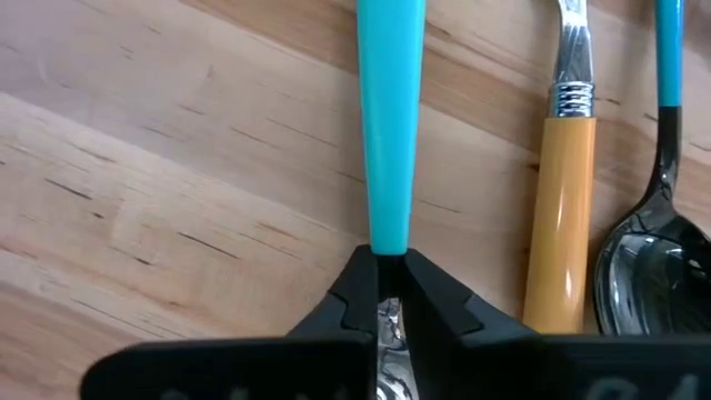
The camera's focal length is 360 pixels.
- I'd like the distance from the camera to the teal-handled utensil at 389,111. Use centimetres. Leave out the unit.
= 8.3
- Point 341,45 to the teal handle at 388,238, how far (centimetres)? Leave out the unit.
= 5.5
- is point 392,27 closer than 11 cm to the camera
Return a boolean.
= true
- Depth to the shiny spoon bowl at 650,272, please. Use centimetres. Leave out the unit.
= 9.9
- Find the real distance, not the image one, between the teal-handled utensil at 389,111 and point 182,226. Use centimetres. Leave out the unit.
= 7.0
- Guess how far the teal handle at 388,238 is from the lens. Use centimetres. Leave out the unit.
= 9.5
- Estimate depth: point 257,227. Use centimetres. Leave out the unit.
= 10.6
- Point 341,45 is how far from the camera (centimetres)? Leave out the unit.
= 9.9
